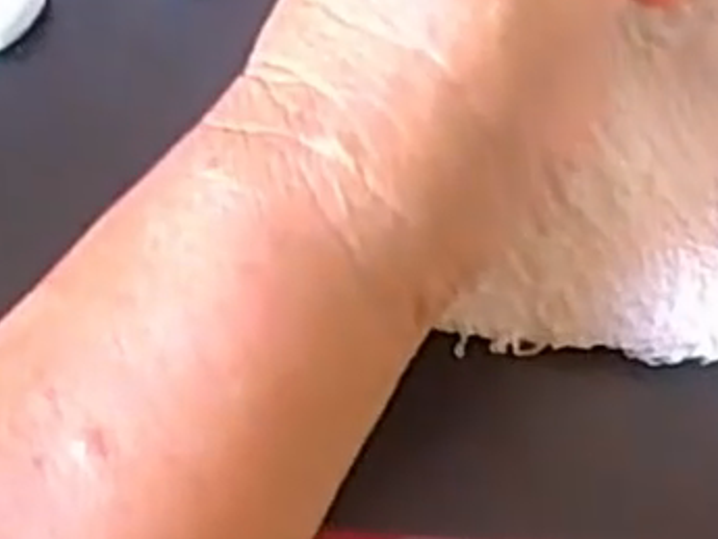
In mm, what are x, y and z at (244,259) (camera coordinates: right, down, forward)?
(-16, -1, 188)

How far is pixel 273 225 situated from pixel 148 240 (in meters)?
0.019

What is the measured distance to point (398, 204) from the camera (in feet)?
0.631

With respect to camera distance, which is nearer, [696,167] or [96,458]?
[96,458]

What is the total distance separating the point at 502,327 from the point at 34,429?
0.092 meters

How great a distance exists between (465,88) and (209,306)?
0.156 feet

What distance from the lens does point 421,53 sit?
0.615ft

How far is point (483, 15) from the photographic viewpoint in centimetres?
18.5

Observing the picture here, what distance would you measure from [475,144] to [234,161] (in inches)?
1.38

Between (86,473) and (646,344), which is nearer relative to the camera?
(86,473)

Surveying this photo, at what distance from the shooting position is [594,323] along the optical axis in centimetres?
24.1

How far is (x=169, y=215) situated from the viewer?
0.636 ft

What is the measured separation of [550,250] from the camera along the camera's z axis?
0.795ft

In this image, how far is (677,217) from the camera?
0.792 ft

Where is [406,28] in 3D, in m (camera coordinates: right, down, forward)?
(0.007, -0.034, 0.188)

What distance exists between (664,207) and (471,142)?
6.4 centimetres

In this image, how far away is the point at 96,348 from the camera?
0.631 ft

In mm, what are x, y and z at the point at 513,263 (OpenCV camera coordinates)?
(28, -1, 244)

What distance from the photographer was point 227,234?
189 mm
